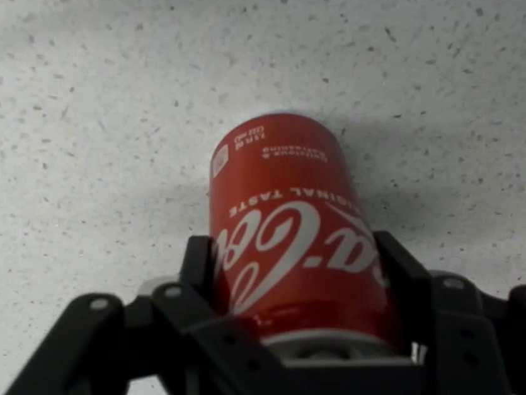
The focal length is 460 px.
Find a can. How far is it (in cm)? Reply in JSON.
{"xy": [298, 275], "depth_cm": 12.5}
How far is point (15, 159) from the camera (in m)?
0.20
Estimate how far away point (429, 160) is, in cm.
20.0
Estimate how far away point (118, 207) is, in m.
0.22
